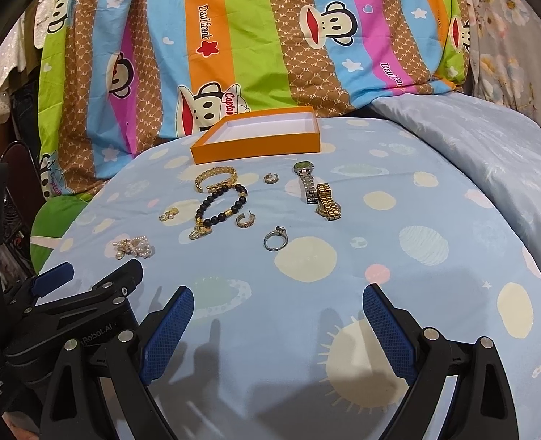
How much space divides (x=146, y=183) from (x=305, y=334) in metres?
0.356

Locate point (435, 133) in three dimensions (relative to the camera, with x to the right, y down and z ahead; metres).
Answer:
(0.278, -0.152, 0.285)

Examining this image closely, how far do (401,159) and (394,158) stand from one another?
11mm

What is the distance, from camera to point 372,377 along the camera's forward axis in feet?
0.312

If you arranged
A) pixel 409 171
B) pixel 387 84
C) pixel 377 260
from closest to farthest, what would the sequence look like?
pixel 377 260
pixel 409 171
pixel 387 84

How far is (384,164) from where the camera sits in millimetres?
271

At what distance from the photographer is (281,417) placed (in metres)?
0.088

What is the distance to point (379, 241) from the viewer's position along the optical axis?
0.173 m

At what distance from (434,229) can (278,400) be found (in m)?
0.190

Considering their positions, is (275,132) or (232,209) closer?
(232,209)

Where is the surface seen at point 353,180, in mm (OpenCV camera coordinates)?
(97, -48, 250)

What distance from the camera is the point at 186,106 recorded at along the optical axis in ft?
1.820

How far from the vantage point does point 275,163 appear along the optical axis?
1.022 ft

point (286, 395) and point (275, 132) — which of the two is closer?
point (286, 395)

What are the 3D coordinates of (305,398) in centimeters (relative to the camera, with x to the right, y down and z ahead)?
(1.8, 9.9, 9.4)

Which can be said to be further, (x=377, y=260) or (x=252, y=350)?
(x=377, y=260)

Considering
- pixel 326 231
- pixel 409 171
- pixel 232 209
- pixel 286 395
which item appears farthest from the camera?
pixel 409 171

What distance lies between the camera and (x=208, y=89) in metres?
0.546

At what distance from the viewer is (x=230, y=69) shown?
53.8 centimetres

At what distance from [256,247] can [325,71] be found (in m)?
0.585

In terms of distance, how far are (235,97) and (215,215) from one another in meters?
0.472

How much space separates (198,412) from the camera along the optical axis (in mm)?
92

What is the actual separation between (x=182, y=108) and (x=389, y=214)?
0.607 meters
